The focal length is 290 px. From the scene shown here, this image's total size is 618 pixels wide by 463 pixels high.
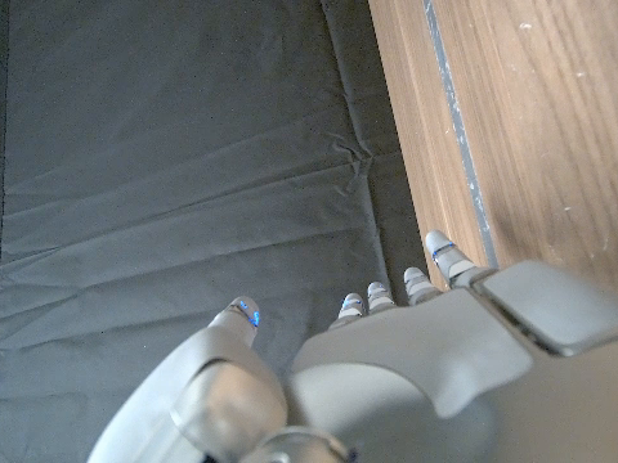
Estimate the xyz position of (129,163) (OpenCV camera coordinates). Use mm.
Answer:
(-347, -121, 603)

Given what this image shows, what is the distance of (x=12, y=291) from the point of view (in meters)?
0.611

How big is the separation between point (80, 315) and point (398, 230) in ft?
1.944

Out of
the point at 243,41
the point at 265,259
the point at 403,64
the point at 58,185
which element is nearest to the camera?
the point at 403,64

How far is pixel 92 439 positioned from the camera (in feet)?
1.698

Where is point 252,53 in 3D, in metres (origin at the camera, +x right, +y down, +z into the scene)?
(-0.106, -0.320, 0.583)

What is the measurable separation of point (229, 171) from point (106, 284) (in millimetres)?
297

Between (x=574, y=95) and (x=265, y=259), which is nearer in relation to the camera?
(x=574, y=95)

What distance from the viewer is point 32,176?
25.73 inches

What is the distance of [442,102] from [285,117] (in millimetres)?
341

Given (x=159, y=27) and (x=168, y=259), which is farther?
(x=159, y=27)

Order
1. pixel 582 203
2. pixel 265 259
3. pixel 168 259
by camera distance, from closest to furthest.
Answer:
pixel 582 203 < pixel 265 259 < pixel 168 259

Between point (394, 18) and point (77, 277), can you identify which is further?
point (77, 277)

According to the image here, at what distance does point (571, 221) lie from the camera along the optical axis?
0.121 m

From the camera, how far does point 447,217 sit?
0.302 m

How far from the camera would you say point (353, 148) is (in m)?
0.506

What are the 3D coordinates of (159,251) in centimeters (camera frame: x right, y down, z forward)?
(-27.1, 3.4, 55.5)

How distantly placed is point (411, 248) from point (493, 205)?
0.274m

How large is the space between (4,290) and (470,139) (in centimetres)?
83.3

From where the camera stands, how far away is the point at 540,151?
0.440 ft

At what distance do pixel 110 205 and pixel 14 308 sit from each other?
0.252 metres

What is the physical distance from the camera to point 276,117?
1.797 ft

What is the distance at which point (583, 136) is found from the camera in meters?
0.106
